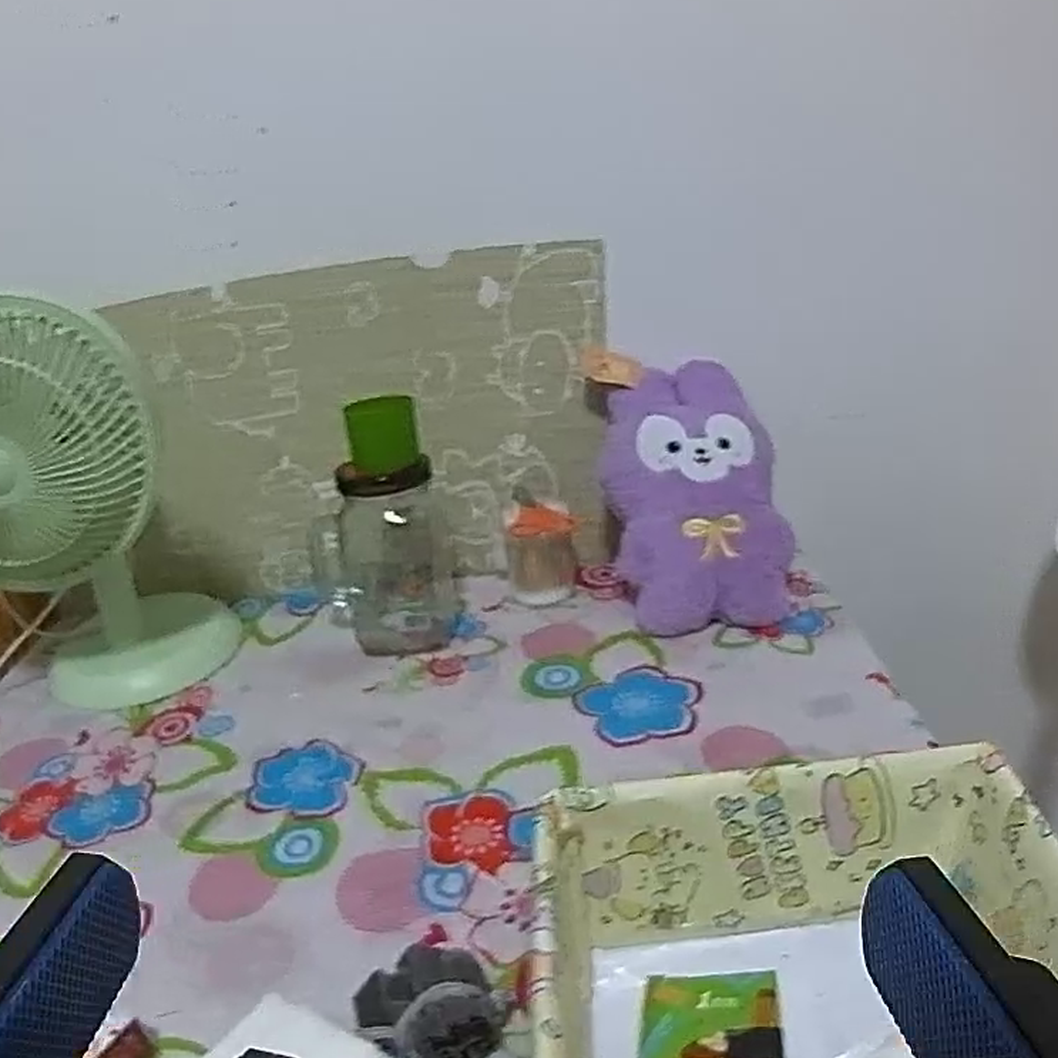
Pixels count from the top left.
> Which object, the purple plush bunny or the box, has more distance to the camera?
The purple plush bunny is further away.
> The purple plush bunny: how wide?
Best guess: 12.0 centimetres.
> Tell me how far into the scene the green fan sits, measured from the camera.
That's 49.0 centimetres.
